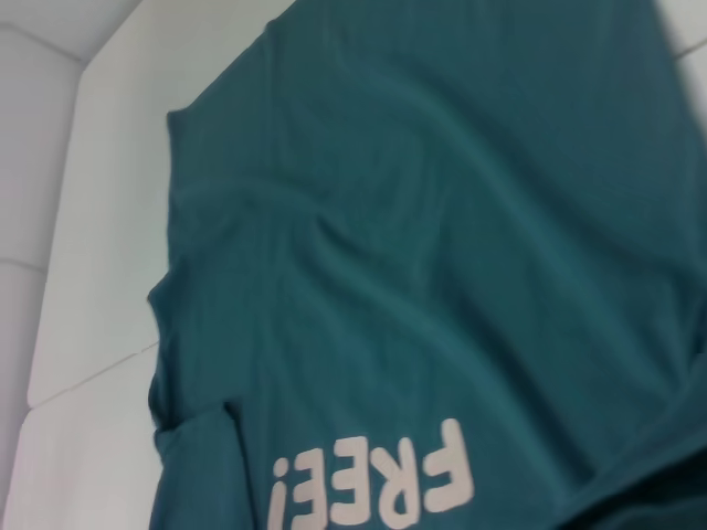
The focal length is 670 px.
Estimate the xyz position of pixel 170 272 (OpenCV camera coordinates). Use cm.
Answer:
(-18.5, 0.4, 65.6)

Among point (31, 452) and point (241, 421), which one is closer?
point (241, 421)

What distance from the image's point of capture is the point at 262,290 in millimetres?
563

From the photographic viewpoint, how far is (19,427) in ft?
2.919

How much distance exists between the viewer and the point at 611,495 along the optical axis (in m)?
0.307

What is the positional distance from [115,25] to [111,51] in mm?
47

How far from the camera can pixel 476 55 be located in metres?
0.462

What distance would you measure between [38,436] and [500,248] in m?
0.664

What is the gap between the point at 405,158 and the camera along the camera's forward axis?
0.484m

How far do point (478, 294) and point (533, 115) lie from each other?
0.379 feet

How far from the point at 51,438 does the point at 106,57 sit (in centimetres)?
60.4

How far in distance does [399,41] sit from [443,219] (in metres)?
0.175

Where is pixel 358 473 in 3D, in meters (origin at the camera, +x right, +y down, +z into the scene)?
(-0.001, 0.130, 0.426)

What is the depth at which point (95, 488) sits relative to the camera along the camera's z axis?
0.672 meters

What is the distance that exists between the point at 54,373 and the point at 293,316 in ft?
1.511

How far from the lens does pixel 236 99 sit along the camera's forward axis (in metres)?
0.698

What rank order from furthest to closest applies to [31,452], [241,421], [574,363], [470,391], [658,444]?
1. [31,452]
2. [241,421]
3. [470,391]
4. [574,363]
5. [658,444]

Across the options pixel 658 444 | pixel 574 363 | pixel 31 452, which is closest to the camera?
pixel 658 444

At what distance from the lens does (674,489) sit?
0.288m

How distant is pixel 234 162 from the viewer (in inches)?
25.96

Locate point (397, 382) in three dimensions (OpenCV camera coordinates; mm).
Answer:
(23, 73, 425)

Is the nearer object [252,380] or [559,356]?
[559,356]

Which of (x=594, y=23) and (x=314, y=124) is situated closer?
(x=594, y=23)
